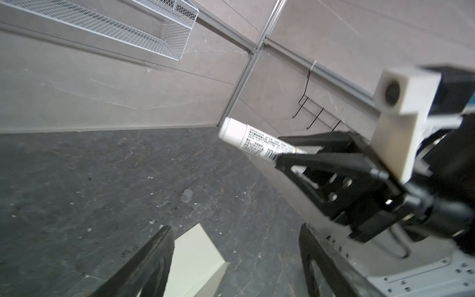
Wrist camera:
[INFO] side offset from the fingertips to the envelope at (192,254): Left by 4.0 inches.
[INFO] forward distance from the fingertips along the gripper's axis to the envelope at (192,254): 6.8 inches.
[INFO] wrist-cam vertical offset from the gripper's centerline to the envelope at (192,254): Down by 12.0 inches.
